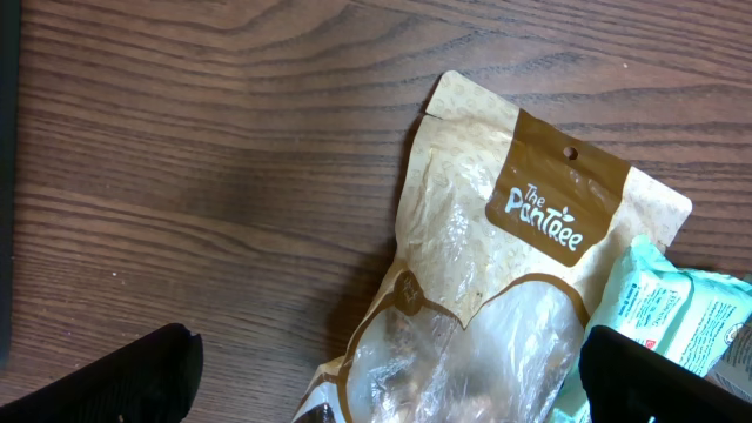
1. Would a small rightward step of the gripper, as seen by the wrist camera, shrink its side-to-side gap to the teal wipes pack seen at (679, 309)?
yes
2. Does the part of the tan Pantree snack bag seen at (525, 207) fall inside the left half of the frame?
no
